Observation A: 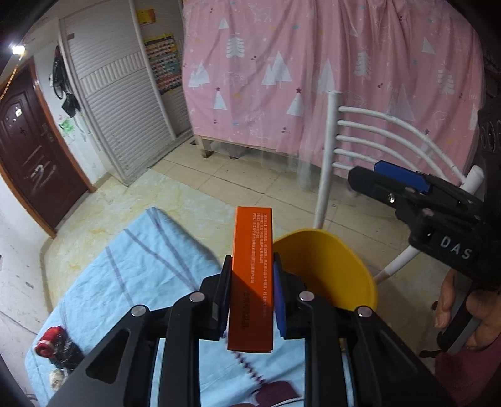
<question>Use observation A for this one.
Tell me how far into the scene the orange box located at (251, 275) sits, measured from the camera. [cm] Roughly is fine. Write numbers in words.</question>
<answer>Ten centimetres</answer>
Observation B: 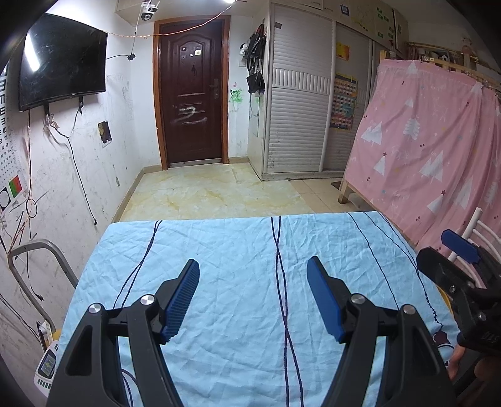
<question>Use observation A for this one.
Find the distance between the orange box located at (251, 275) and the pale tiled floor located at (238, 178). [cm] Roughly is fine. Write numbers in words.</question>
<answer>One hundred forty-two centimetres</answer>
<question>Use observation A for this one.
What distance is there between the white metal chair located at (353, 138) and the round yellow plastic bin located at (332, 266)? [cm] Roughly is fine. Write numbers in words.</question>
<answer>Twenty-nine centimetres</answer>
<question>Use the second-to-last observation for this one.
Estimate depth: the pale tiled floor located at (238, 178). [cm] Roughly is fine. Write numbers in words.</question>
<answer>One hundred forty-nine centimetres</answer>
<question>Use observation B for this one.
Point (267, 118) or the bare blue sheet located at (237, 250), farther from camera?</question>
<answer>Point (267, 118)</answer>
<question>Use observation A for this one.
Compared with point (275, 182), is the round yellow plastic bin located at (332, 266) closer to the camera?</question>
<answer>Yes</answer>
